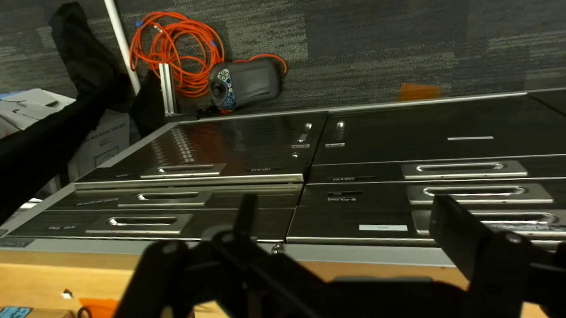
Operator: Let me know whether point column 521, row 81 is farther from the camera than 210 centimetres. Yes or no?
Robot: no
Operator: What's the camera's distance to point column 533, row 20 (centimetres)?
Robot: 102.1 centimetres
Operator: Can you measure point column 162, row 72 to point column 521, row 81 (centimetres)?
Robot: 129.9 centimetres
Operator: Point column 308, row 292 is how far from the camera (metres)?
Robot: 0.082 metres
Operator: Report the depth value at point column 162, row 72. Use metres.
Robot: 1.300 metres
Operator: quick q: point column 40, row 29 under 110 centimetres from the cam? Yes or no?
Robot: no
